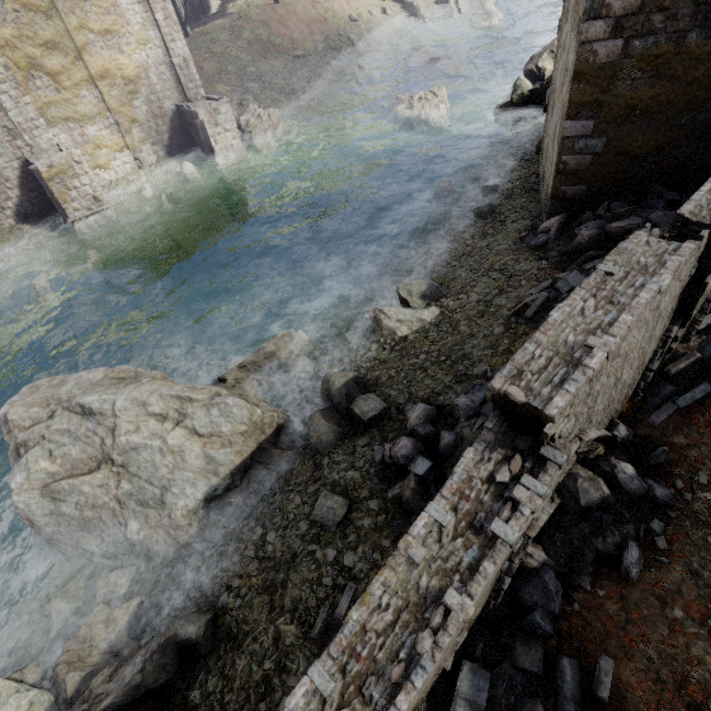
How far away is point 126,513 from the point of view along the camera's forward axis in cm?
938

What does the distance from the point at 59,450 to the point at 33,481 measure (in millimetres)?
919

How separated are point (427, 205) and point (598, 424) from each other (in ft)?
47.3

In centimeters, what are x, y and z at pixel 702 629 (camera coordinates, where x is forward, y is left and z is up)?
(513, -435, -343)

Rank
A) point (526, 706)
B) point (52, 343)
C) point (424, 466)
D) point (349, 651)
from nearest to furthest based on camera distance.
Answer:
1. point (349, 651)
2. point (526, 706)
3. point (424, 466)
4. point (52, 343)

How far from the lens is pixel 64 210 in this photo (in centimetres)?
2195

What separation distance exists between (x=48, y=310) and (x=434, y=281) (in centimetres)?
1780

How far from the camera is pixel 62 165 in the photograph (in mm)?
20873

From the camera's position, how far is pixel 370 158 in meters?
24.2

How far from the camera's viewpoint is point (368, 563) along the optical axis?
713 cm

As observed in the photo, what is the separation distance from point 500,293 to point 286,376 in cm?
647

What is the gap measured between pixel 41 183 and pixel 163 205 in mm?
5794

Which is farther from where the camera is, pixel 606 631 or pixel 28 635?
pixel 28 635

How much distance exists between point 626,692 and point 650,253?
5.79m

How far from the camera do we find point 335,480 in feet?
28.5

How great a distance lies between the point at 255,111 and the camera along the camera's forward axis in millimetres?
28073

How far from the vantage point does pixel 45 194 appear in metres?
23.4

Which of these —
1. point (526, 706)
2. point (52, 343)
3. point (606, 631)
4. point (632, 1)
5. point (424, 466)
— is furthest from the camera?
point (52, 343)

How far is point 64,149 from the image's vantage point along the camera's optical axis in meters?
21.5

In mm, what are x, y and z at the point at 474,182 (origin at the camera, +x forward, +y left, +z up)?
(18024, -5264, 7688)

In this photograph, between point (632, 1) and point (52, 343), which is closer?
point (632, 1)

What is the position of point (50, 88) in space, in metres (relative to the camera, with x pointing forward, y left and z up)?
(21.69, 16.42, 14.37)

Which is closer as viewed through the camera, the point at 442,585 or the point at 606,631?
the point at 442,585
